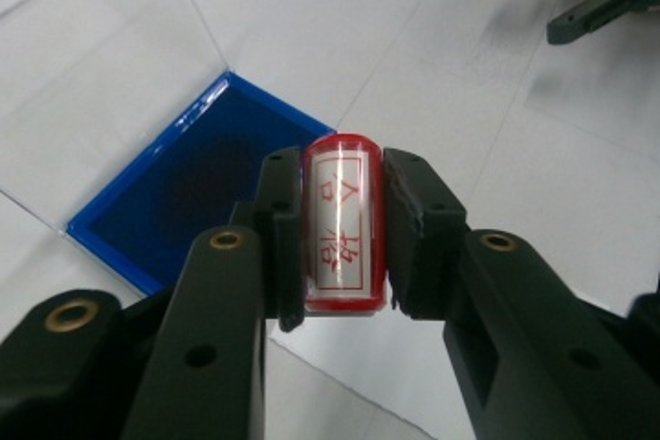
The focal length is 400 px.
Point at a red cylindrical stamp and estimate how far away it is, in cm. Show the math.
Location: (341, 160)
Endpoints: (342, 134), (345, 312)
Size in the image = √((345 - 342)² + (312 - 134)²) = 178 px
Physical size ≈ 4.7 cm
Depth = focal length · physical size / size in the image = 400 · 4.7 / 178 = 10.6 cm
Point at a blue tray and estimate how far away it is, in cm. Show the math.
Location: (169, 197)
Endpoints: (109, 263), (278, 101)
Size in the image = √((278 - 109)² + (263 - 101)²) = 234 px
Physical size ≈ 13.0 cm
Depth = focal length · physical size / size in the image = 400 · 13.0 / 234 = 22.2 cm
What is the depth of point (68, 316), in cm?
6.1
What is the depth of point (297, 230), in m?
0.085
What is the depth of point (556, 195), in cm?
23.8
